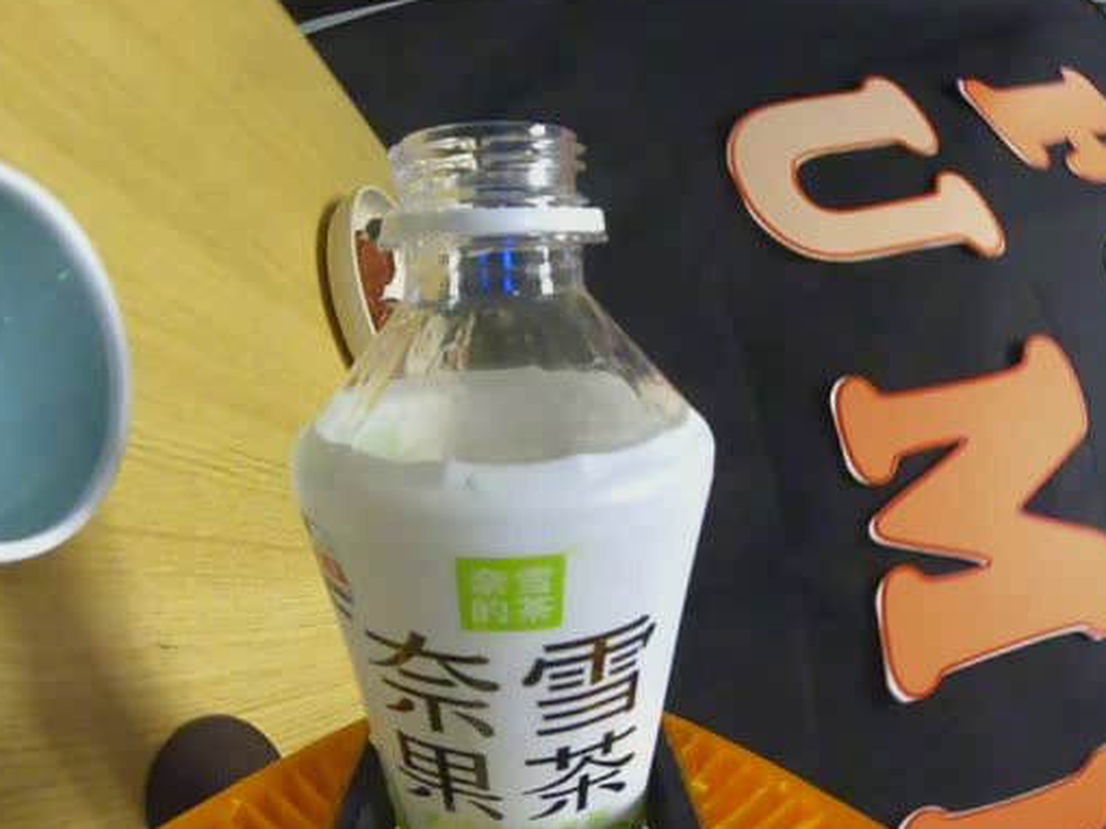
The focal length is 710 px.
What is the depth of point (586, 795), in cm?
9.9
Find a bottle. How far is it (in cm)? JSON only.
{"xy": [502, 454], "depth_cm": 7.9}
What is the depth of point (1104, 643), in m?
0.478
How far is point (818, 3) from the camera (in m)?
0.765
